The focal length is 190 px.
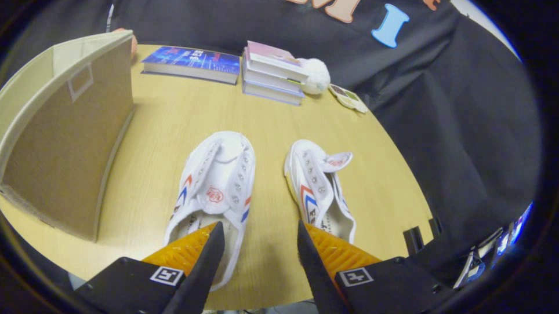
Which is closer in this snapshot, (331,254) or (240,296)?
(331,254)

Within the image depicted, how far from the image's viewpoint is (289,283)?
18.8 cm

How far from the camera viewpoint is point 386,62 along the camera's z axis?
2.456ft

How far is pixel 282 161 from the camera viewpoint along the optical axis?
0.329 metres

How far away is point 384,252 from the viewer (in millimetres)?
272

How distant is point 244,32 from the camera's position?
0.608m

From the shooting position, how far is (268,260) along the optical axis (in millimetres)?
203

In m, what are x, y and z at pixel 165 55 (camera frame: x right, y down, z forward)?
(-0.306, -0.320, 0.378)

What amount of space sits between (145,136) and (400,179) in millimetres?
618

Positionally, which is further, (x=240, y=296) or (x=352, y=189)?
(x=352, y=189)

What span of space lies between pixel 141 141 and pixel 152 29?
70.0cm

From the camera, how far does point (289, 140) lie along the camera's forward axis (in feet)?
1.240

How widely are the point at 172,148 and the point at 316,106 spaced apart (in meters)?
0.424

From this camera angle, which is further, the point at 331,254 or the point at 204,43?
the point at 204,43

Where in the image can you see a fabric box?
(61, 153)

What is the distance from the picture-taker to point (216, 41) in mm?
619

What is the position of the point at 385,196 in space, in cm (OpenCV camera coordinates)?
(24.6, 10.5, 38.4)

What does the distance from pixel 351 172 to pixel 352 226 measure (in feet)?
0.642

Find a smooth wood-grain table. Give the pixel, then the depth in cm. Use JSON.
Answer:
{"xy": [276, 130], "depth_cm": 38.5}
